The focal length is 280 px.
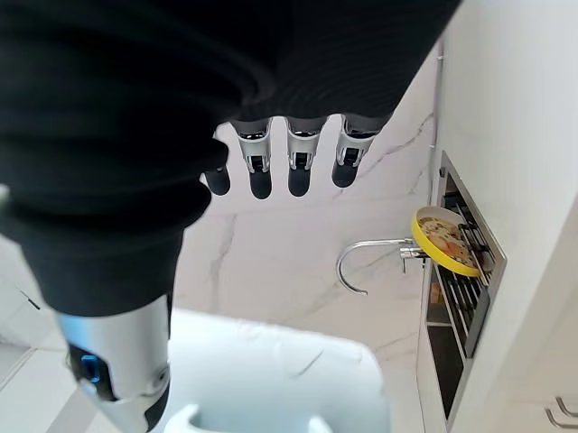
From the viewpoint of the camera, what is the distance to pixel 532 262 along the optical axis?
330 mm

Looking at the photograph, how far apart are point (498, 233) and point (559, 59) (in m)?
0.237

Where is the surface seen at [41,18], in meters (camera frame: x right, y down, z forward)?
(-0.030, -0.028, 0.036)

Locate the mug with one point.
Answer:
(279, 379)

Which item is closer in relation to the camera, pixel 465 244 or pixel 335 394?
pixel 335 394

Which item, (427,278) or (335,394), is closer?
(335,394)

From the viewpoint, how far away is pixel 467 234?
0.570 metres

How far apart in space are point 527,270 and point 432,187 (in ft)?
1.667

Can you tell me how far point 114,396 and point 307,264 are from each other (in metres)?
0.997

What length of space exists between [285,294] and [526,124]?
3.116 feet

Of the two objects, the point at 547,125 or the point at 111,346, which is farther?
the point at 547,125

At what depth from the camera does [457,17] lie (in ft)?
1.730

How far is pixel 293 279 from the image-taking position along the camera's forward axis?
110.2 centimetres

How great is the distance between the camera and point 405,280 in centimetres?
106.5

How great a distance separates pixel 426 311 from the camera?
102.7 cm

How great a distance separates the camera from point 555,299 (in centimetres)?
31.7

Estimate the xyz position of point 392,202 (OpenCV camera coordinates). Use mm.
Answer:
(352, -89, 851)

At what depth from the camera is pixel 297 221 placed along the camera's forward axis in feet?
3.046
